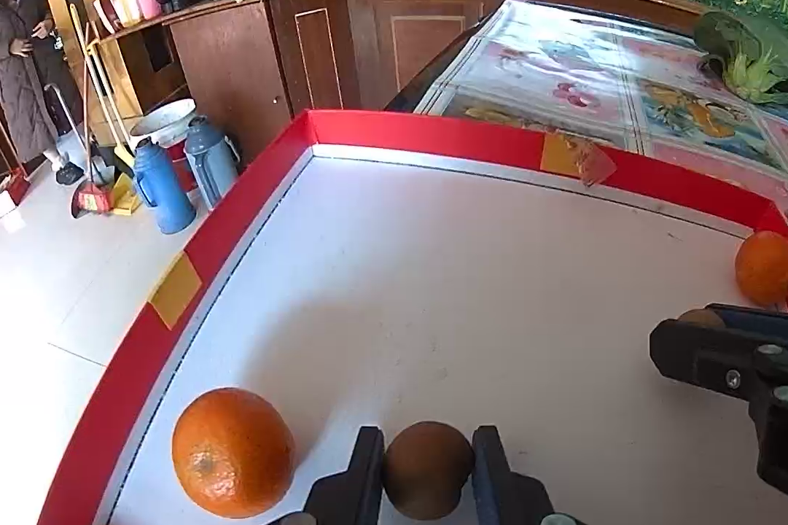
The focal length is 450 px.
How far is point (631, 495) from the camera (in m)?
0.122
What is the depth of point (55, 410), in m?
1.010
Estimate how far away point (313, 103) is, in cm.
133.7
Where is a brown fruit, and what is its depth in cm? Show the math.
Location: (431, 455)
Opposite edges: (386, 453), (463, 485)
Size in the image = √((463 − 386)² + (485 − 453)²) = 83 px
Real size ≈ 2.1 cm
Depth = focal length × real size ÷ size in the image = 450 × 2.1 ÷ 83 = 11.4 cm
